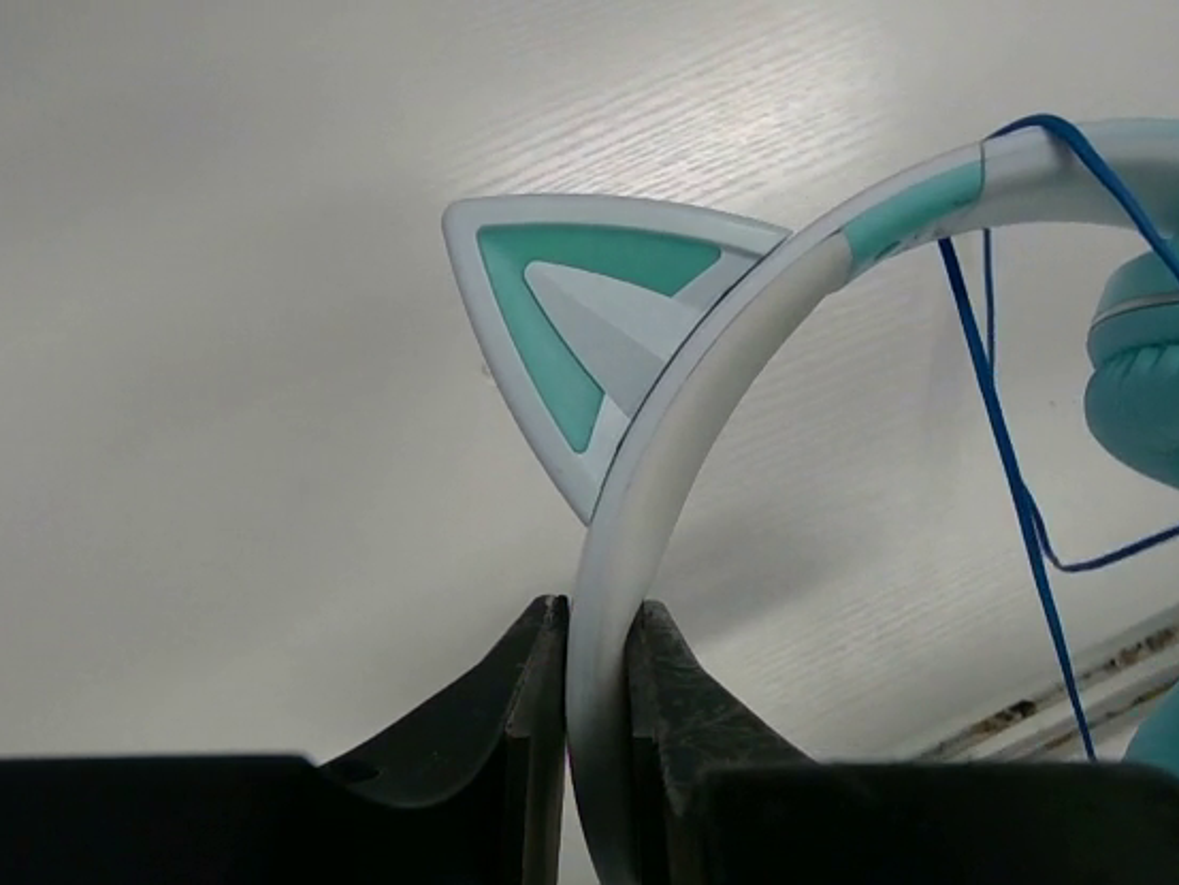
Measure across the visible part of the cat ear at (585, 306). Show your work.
Real size ≈ 4.0 cm
Edges: (447, 210), (666, 363)
Apparent size = √((666 − 447)² + (363 − 210)²) = 267 px
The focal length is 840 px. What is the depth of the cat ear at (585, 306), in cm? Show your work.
Depth = focal length × real size / apparent size = 840 × 4.0 / 267 = 12.6 cm
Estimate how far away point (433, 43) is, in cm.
29.0
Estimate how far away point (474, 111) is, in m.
0.292
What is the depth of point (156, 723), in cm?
29.0
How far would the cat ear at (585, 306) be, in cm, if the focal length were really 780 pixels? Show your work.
Depth = focal length × real size / apparent size = 780 × 4.0 / 267 = 11.7 cm
